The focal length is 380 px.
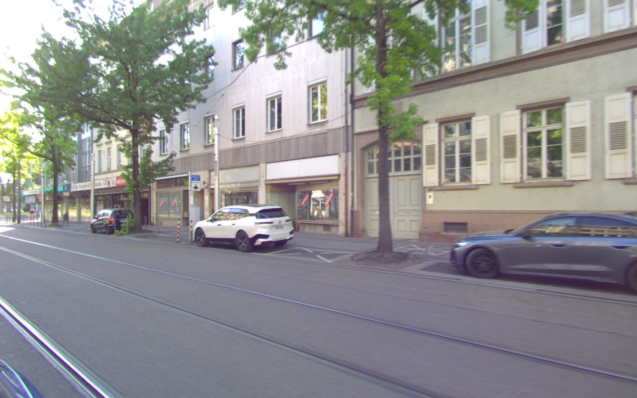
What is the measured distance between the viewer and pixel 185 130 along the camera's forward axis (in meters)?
27.5

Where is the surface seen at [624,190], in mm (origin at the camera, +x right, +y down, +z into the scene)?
(8661, -248, 10541)

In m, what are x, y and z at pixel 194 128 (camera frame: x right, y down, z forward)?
(-8.59, -4.72, 26.36)

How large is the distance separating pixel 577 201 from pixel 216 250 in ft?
41.2

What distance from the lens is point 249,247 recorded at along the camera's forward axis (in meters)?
13.6

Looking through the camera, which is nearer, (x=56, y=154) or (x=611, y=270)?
(x=611, y=270)

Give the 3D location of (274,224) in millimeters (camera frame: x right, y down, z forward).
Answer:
(-1599, 893, 13631)

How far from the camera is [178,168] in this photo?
2789 centimetres

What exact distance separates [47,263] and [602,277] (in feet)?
45.4

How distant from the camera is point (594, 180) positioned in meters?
11.0

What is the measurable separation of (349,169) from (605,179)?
939cm

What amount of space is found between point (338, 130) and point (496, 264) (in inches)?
429

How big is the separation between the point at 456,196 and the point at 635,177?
16.7 feet

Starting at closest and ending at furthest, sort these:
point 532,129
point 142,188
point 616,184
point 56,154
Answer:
point 616,184 < point 532,129 < point 142,188 < point 56,154

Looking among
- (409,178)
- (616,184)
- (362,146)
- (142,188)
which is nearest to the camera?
(616,184)

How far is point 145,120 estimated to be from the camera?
71.1 feet

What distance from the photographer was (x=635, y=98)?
10523mm

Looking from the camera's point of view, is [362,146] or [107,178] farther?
[107,178]

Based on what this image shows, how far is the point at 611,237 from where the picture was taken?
6840 mm

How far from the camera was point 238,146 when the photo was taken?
22869mm

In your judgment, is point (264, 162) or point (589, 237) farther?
point (264, 162)

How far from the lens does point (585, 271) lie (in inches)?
276

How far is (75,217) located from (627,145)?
51808 millimetres
